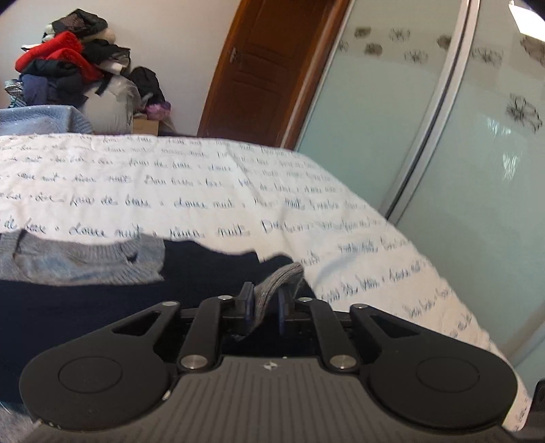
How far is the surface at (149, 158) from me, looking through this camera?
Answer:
39.6 centimetres
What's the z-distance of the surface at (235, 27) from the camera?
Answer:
167.8 centimetres
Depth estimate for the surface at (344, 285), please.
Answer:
27.6 centimetres
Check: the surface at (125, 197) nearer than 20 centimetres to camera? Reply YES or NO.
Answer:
NO
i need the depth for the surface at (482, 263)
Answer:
55.8 centimetres
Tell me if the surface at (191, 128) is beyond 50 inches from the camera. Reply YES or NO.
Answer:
YES
